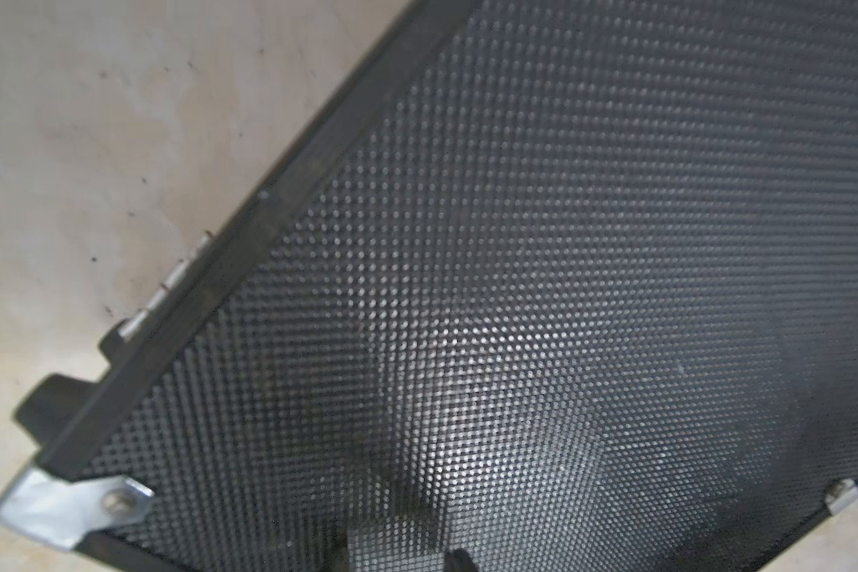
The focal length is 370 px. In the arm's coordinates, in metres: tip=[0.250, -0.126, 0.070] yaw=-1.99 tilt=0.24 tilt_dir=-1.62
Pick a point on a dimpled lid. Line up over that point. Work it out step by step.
Dimpled lid: pixel (533, 286)
Going straight down, the gripper lands at: (381, 549)
Error right in the picture ≈ 0.029 m
Error up in the picture ≈ 0.065 m
Picture right, in the arm's axes = (cos(yaw), sin(yaw)) = (cos(-1.99), sin(-1.99)) = (-0.407, -0.913)
Picture up, in the arm's axes = (-sin(yaw), cos(yaw)) = (0.913, -0.407)
Move = error right × picture right + error up × picture up = 0.029 × (-0.407, -0.913) + 0.065 × (0.913, -0.407) = (0.048, -0.053) m
New position = tip + move = (0.250, -0.126) + (0.048, -0.053) = (0.298, -0.179) m
Distance to move = √(0.048² + (-0.053)²) = 0.072 m
Lined up to begin with (within 0.02 m)? 0.072 ≥ 0.02, so no
